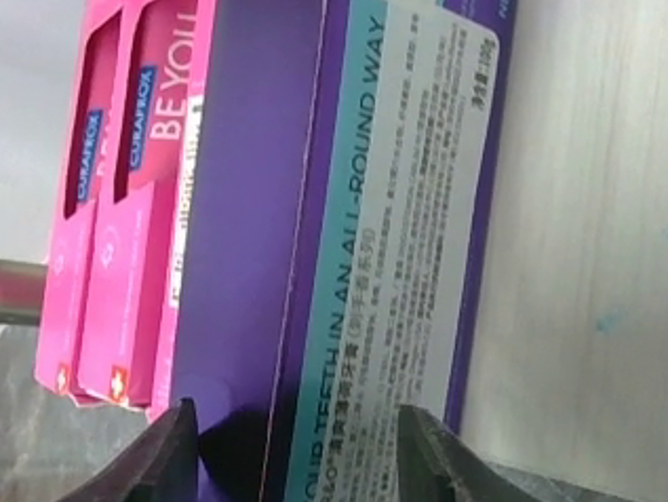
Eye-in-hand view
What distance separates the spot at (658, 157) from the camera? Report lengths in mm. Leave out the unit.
143
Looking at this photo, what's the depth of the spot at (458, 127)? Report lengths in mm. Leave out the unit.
166
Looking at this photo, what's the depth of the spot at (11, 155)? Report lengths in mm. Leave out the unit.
484
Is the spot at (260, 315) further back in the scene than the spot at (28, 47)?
No.
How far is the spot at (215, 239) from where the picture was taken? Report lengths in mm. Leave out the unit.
157
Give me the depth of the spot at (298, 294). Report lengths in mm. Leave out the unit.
146
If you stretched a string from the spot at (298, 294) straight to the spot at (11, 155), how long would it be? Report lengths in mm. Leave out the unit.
390
